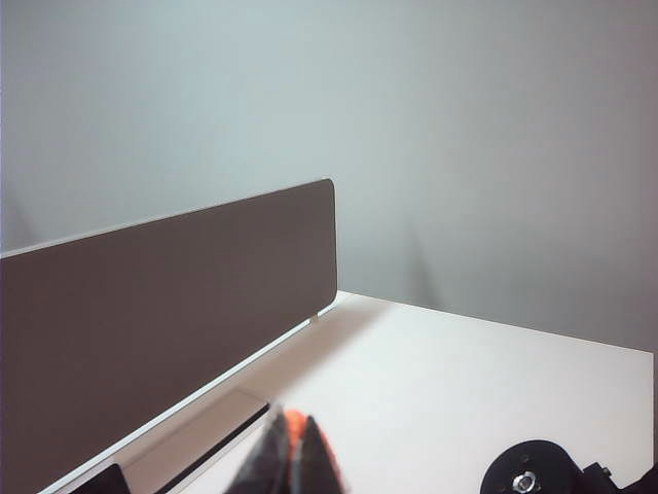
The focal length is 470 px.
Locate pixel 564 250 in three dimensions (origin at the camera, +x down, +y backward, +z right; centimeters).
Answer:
(0.6, -114.1, 55.3)

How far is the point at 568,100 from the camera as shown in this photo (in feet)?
3.448

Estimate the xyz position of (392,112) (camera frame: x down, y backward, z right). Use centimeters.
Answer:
(-36.8, -127.0, 14.8)

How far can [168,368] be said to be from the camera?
0.773 meters

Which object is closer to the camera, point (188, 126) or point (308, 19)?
point (308, 19)

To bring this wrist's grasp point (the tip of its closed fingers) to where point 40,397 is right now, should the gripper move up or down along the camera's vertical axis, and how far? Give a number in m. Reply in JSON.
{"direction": "down", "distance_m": 0.155}

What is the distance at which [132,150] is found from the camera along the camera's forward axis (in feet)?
5.937

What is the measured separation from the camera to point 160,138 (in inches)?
67.61

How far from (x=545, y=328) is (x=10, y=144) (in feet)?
7.894

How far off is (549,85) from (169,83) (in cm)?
121.8

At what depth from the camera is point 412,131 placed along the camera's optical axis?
125.5 centimetres

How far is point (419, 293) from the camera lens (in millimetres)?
1403

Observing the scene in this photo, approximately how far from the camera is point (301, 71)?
1.369 metres

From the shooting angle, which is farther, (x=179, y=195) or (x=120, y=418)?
(x=179, y=195)

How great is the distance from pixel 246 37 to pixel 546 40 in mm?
854

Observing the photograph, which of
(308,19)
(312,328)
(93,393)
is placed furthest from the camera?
(308,19)

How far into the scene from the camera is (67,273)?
613mm

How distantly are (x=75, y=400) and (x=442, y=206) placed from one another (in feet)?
3.147

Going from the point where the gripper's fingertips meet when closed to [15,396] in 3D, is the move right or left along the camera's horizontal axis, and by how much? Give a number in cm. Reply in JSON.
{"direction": "left", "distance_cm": 38.9}

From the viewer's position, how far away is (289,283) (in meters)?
1.018

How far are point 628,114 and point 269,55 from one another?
96.4 cm

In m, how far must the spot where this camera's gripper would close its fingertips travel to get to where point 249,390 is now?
0.823

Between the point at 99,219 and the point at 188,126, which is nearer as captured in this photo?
the point at 188,126

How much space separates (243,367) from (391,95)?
79.7cm

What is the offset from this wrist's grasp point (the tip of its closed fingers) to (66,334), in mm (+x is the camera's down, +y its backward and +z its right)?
(77, -528, -351)

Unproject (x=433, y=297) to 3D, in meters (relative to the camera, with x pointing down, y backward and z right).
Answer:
(0.148, -1.382, 0.283)

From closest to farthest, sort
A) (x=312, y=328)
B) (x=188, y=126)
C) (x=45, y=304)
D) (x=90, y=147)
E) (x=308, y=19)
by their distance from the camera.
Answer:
1. (x=45, y=304)
2. (x=312, y=328)
3. (x=308, y=19)
4. (x=188, y=126)
5. (x=90, y=147)
